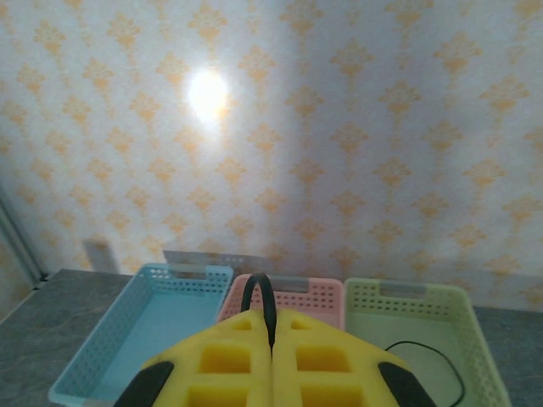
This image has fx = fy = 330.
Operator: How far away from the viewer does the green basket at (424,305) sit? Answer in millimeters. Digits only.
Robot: 611
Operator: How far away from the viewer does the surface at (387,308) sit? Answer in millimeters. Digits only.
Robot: 634
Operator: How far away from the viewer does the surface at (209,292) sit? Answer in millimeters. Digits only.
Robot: 716
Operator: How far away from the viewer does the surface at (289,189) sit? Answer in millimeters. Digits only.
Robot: 614
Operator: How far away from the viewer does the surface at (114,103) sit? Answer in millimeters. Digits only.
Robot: 596
